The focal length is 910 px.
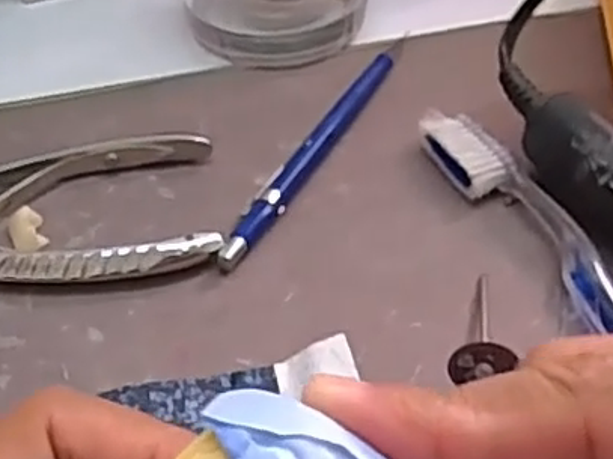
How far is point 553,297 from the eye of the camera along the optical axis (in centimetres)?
27.8

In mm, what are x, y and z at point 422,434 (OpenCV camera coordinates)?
(18, 31, 137)

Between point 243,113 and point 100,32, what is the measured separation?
0.309ft

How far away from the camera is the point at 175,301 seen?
28.0 centimetres

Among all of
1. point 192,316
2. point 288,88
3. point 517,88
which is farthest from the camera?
point 288,88

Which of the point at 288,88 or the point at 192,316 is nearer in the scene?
the point at 192,316

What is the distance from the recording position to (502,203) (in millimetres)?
308

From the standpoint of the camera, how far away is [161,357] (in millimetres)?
264

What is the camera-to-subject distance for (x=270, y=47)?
377 mm

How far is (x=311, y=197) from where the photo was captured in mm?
311

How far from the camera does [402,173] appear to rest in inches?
12.61

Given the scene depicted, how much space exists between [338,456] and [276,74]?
0.248 m

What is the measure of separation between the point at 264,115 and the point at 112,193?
0.215 feet

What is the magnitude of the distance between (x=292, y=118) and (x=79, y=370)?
13.2 centimetres

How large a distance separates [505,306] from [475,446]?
0.466ft

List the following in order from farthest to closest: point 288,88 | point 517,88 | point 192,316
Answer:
point 288,88 → point 517,88 → point 192,316

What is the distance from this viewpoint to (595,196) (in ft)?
0.925

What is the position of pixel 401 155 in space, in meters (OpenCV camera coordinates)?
(0.033, -0.025, 0.327)

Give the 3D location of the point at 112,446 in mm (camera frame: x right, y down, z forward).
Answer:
(-34, 37, 153)

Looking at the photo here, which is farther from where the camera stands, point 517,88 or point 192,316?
point 517,88

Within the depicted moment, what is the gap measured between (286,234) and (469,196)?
6.2 centimetres

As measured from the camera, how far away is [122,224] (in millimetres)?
304
